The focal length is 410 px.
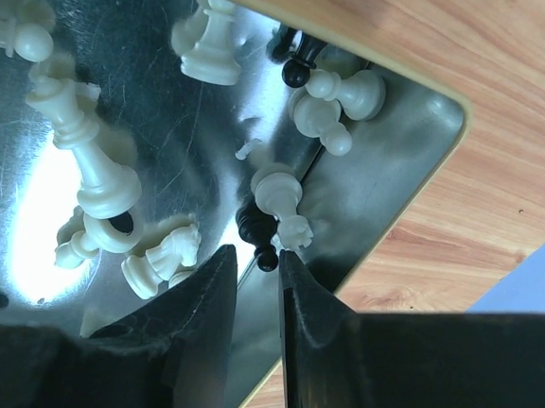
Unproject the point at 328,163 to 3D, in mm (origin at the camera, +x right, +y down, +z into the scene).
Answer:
(20, -14, 145)

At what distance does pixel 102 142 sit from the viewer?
12.1 cm

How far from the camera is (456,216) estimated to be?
0.223 m

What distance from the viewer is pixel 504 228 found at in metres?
0.251

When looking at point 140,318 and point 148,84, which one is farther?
point 148,84

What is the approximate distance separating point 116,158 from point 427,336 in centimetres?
11.4

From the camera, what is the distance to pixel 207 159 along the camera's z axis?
140mm

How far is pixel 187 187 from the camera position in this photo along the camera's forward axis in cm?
14.5

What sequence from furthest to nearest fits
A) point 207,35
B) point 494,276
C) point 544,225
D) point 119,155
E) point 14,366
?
point 494,276
point 544,225
point 119,155
point 207,35
point 14,366

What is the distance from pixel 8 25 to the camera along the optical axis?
0.090 meters

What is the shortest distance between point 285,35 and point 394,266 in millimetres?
162

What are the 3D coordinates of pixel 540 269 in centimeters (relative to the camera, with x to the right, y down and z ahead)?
(23.1, 5.7, 34.6)

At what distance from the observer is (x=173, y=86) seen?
11.8 cm

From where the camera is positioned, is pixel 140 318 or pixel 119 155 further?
pixel 119 155

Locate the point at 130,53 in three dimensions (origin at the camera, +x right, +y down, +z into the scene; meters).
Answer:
(-0.038, -0.040, 0.108)

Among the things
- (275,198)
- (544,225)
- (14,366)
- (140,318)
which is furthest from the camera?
(544,225)

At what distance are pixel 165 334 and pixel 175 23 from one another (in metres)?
0.079

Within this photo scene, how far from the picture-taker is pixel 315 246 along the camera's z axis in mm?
145

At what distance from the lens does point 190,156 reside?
137 mm

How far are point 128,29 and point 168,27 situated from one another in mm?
10

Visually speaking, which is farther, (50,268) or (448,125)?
(50,268)

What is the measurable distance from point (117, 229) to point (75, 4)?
65mm

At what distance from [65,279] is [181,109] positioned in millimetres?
87
